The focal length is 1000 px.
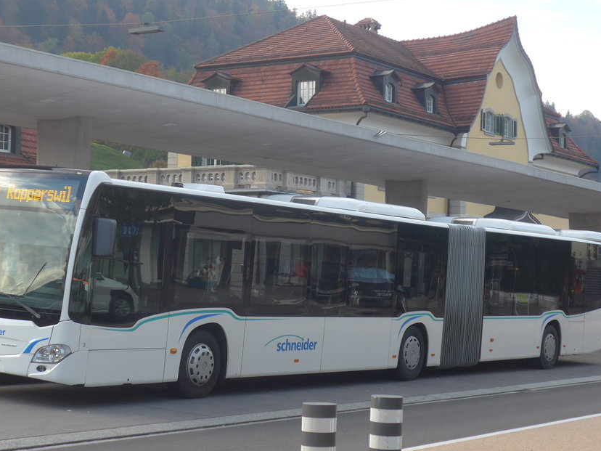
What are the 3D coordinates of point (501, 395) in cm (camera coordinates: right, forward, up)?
(338, 1702, -285)

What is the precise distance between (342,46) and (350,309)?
33.1 metres

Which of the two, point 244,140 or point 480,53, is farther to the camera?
point 480,53

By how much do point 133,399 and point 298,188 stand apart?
80.4 feet

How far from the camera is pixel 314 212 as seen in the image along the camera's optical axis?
53.5 feet

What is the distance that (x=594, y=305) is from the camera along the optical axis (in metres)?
25.1

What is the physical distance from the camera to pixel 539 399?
16502mm

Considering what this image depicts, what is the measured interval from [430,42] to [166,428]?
51962 millimetres

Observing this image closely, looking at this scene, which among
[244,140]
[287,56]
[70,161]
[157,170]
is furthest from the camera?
[287,56]

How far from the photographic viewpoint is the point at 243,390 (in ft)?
52.0

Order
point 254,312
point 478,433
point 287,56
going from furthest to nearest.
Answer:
point 287,56, point 254,312, point 478,433

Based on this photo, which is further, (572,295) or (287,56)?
(287,56)

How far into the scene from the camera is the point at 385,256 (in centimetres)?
1804

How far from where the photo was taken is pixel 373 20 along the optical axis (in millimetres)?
59742

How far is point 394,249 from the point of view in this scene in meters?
18.3

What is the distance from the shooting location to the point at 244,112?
19.4 m

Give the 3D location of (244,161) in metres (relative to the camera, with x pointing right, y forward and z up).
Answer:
(-1.43, 25.83, 1.65)

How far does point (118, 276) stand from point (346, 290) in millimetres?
5226

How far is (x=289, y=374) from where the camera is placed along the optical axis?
16499mm

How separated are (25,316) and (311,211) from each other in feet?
18.2

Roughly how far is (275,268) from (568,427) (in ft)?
16.5

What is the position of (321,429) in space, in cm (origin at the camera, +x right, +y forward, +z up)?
(14, 710, -143)

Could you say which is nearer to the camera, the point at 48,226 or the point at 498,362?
the point at 48,226
